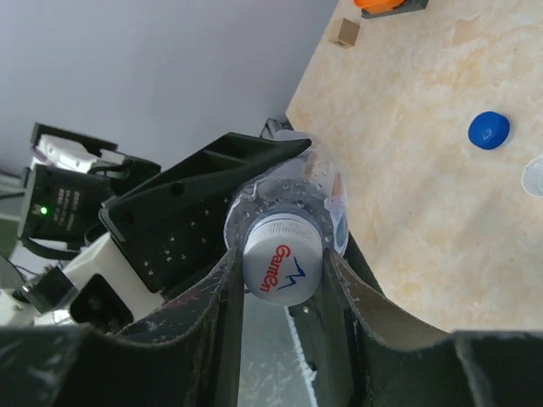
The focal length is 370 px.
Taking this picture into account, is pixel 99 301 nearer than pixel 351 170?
Yes

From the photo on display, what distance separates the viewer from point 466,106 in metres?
0.325

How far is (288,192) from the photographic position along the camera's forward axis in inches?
6.39

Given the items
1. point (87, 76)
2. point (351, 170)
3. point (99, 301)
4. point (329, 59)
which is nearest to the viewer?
point (99, 301)

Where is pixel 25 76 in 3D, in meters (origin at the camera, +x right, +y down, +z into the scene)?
(-0.414, -0.214, 0.643)

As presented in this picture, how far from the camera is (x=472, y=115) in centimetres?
31.6

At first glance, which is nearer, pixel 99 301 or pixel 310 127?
pixel 99 301

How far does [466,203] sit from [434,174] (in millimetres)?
50

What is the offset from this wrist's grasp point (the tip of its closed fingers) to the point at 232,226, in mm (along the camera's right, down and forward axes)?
(-24, -11, 19)

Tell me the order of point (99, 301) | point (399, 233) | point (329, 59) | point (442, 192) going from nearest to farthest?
point (99, 301) < point (442, 192) < point (399, 233) < point (329, 59)

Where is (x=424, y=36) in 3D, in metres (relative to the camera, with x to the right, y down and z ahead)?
(0.171, -0.186, 0.397)

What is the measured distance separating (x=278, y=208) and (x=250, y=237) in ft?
0.061

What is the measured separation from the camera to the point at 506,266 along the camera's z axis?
0.259 meters

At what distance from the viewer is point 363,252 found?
0.413 metres

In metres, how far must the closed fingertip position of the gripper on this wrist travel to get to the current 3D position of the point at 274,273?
0.015

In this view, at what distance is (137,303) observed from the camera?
0.238 meters

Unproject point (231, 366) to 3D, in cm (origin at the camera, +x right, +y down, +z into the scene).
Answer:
(-1.1, 4.6, 10.4)

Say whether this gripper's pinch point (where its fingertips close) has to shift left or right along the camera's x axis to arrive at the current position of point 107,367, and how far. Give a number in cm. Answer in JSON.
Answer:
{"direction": "left", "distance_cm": 2.5}

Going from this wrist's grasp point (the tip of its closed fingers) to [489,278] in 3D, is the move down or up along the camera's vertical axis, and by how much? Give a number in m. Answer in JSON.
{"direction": "down", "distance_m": 0.036}

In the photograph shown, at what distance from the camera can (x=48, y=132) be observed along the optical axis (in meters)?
0.511

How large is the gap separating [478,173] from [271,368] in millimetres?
390

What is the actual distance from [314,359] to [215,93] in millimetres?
519

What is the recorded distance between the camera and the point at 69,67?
64.7 centimetres

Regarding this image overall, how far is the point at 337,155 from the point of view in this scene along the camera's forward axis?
1.670 feet

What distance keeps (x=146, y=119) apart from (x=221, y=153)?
0.536 m

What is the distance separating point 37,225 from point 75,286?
0.076m

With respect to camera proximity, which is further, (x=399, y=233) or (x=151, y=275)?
(x=399, y=233)
